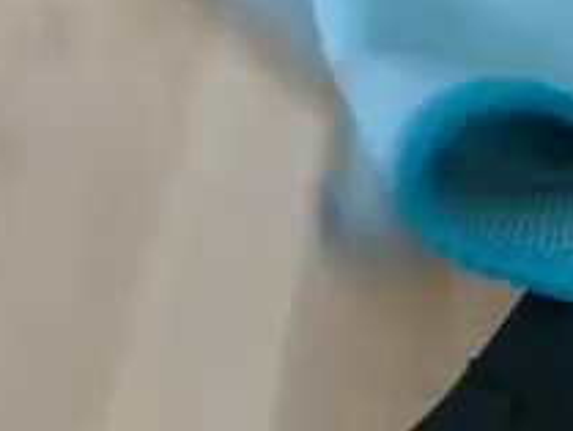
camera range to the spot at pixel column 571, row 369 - 0.072 m
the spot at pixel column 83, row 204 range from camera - 0.298 m
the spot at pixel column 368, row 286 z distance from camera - 0.277 m
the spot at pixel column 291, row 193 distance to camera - 0.294 m
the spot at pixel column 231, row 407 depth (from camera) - 0.265 m
